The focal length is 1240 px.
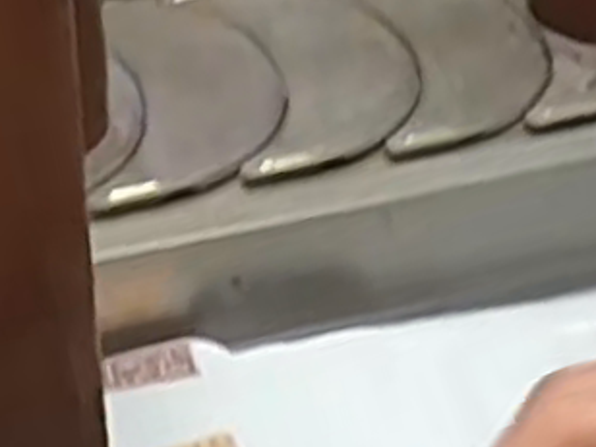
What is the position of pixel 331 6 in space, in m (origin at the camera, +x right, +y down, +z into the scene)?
(0.019, -0.125, 0.709)

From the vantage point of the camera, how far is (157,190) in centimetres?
58.9

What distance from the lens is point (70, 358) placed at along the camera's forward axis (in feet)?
0.828

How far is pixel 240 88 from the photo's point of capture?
25.54 inches

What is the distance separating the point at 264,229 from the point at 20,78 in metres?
0.359

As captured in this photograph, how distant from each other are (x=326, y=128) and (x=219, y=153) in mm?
56

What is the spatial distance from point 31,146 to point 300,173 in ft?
1.273

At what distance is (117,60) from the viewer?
26.21 inches

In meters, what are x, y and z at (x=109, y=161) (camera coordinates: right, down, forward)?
(-0.093, -0.031, 0.604)

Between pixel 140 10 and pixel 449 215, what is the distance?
226 mm

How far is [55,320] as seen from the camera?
24.4 cm

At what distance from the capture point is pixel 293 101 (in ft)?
2.101

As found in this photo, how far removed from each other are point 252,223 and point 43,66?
0.357 meters

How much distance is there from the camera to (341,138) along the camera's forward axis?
24.25 inches

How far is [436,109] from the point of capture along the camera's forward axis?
63.8 centimetres

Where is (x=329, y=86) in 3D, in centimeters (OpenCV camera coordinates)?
(1.7, -7.3, 65.2)

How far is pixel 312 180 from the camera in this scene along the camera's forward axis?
0.595 m
